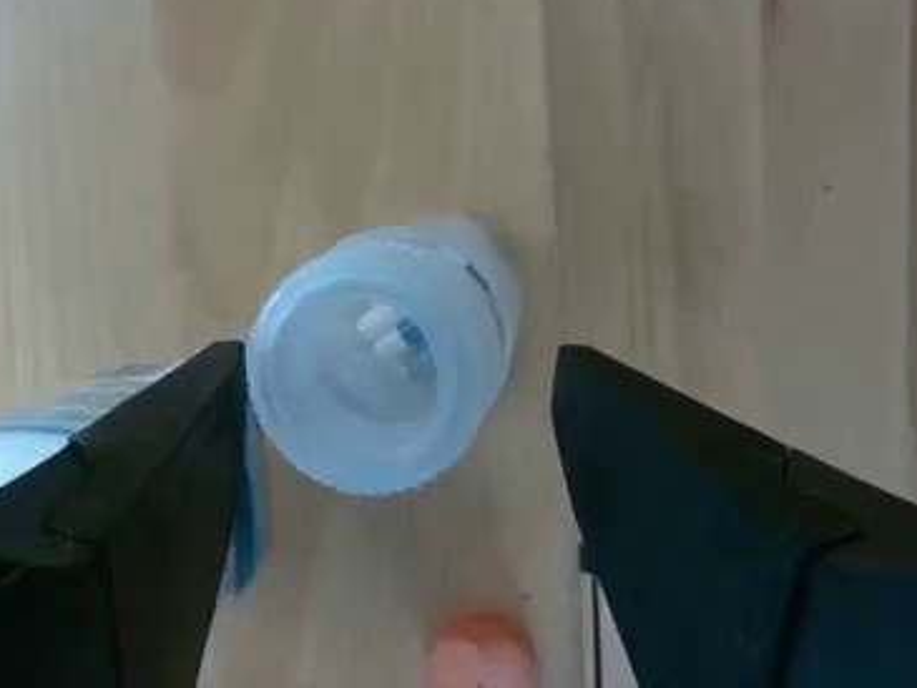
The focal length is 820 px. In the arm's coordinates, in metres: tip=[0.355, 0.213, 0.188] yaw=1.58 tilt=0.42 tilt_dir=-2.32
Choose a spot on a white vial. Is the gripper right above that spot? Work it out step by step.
White vial: at (383, 332)
Where the gripper would land: (417, 384)
Offset right in the image ~ -0.003 m
Offset up in the image ~ 0.008 m
Image right, in the arm's axes = (cos(yaw), sin(yaw)) = (cos(1.58), sin(1.58)) = (-0.009, 1.000)
Image up, in the arm's axes = (-sin(yaw), cos(yaw)) = (-1.000, -0.009)
Move = offset right * image right + offset up * image up = -0.003 * (-0.009, 1.000) + 0.008 * (-1.000, -0.009) = (-0.008, -0.003) m
New position = tip + move = (0.355, 0.213) + (-0.008, -0.003) = (0.347, 0.210) m
Distance to move = sqrt((-0.008)**2 + (-0.003)**2) = 0.009 m
Lined up (within 0.02 m)? 0.009 < 0.02, so yes
